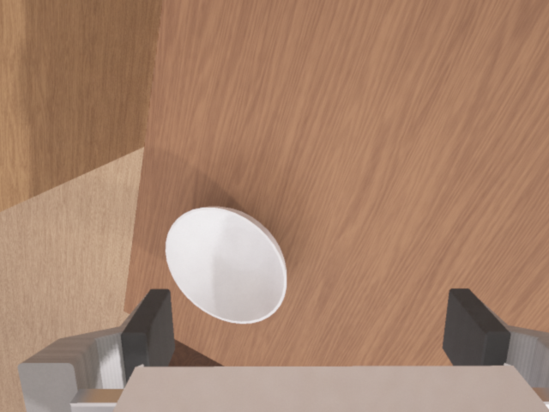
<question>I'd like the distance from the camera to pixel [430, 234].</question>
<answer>About 0.446 m</answer>
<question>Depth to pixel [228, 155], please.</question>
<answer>About 0.498 m</answer>
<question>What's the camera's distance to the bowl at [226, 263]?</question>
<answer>About 0.563 m</answer>
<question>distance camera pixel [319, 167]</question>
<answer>About 0.461 m</answer>
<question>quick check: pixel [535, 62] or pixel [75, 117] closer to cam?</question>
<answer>Pixel [535, 62]</answer>
